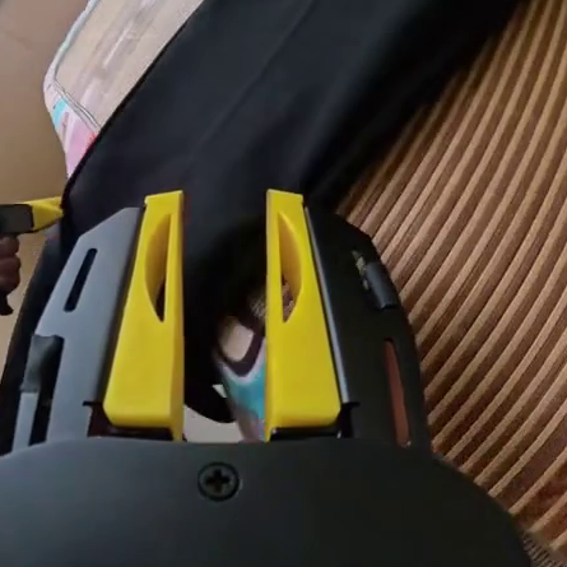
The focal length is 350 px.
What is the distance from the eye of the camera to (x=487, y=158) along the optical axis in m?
0.156

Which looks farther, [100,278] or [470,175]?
[470,175]

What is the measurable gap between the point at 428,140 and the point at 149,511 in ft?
0.635

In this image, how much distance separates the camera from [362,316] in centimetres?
8.5

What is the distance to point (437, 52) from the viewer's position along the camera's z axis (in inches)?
6.40

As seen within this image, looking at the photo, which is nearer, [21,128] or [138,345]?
[138,345]

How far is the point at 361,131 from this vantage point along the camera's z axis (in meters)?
0.181

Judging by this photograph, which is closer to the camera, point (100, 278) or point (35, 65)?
point (100, 278)

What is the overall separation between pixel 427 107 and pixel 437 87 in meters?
0.014

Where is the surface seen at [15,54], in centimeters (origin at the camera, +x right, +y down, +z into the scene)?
(-117.4, -98.0, 103.9)

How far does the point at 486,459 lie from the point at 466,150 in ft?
0.472

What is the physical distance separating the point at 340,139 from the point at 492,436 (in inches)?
6.38

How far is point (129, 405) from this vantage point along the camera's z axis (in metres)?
0.063

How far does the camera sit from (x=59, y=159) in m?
1.439

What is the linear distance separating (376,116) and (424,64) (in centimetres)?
4.2

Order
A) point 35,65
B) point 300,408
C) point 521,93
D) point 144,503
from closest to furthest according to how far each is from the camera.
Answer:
1. point 144,503
2. point 300,408
3. point 521,93
4. point 35,65

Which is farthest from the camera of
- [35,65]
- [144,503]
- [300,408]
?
[35,65]

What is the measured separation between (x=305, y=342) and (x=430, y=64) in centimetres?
17.5

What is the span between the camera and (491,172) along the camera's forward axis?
154 mm

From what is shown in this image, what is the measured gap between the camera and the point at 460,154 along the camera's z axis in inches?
6.45

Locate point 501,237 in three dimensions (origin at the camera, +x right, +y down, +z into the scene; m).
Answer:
(0.102, -0.016, 0.150)

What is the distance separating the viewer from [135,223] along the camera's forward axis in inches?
3.73

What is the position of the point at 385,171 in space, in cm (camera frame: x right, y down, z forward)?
(5.8, -5.9, 18.6)
